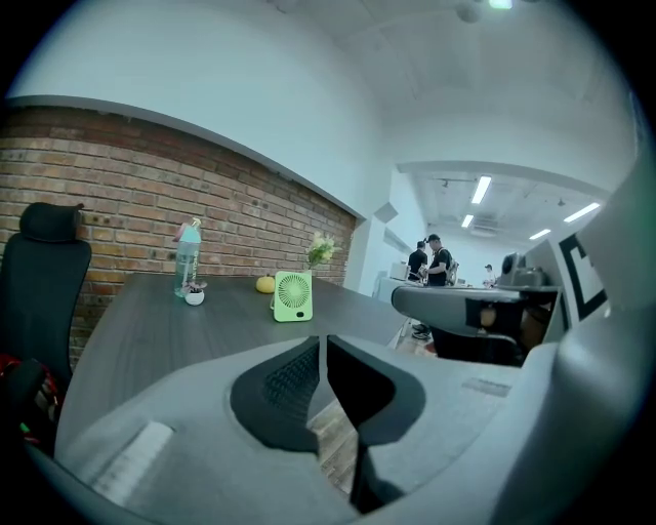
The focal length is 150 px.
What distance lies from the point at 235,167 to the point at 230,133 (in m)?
0.20

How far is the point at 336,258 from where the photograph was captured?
154.9 centimetres

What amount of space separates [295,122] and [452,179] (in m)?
3.57

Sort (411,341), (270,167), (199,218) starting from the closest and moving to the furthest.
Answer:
(199,218) → (270,167) → (411,341)

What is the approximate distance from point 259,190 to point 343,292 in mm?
829

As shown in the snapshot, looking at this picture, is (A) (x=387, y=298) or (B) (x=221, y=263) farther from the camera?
(A) (x=387, y=298)

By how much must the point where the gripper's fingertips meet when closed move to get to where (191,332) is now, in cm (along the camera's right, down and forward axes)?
(-32.6, 12.0, 17.0)

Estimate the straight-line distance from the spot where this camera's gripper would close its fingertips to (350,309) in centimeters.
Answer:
62.9

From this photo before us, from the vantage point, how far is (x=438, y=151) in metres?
1.23

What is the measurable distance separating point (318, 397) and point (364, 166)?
1.73 meters

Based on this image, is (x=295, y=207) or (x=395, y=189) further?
(x=395, y=189)

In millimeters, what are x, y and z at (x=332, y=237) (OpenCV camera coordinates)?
(73, -212, 1436)

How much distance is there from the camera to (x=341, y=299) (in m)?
0.82

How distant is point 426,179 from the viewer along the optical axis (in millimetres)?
2972

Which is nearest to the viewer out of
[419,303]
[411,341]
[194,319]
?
[419,303]

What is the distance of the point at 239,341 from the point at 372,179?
1.78 m

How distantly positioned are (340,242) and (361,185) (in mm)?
609

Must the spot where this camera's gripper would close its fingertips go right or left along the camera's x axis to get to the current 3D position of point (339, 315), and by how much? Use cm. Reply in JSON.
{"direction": "right", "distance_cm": 5.3}

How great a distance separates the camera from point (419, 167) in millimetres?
1461

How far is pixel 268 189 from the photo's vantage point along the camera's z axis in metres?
0.88

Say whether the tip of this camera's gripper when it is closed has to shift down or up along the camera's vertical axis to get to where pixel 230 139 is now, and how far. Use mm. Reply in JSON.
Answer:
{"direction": "up", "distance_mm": 612}

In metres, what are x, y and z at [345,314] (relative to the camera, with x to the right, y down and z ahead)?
(0.090, 0.232, 0.634)

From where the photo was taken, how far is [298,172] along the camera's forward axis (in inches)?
34.32

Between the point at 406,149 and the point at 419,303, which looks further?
the point at 406,149

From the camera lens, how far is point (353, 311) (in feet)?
2.23

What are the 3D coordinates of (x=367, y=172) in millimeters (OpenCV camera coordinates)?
(447, -914, 1468)

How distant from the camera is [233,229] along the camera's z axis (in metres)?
0.77
